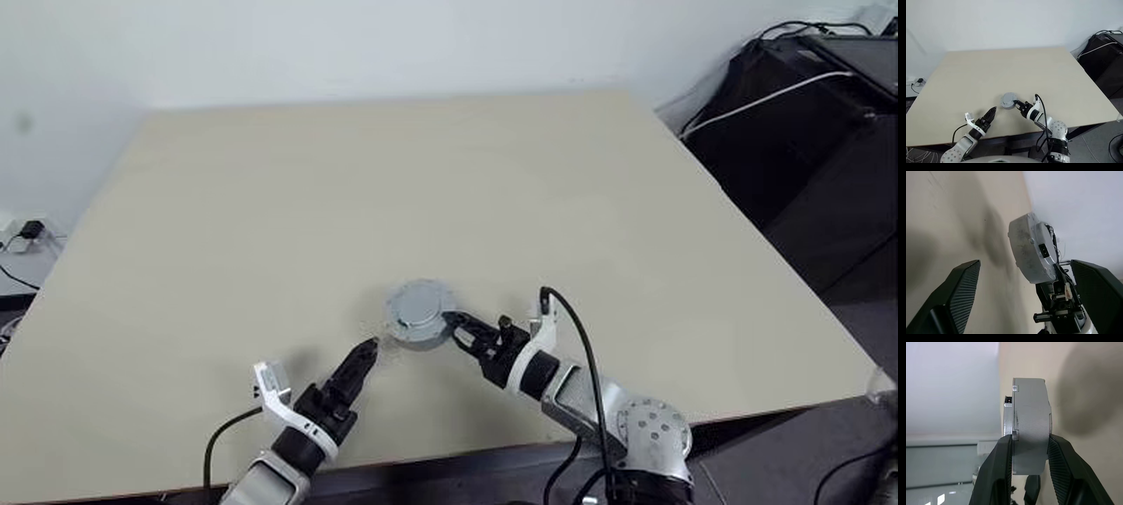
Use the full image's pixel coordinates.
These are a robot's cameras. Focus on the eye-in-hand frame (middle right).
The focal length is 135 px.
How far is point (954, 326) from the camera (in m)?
0.060
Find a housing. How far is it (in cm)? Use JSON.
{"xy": [1028, 249], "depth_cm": 13.1}
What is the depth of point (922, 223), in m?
0.098
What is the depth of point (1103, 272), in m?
0.070
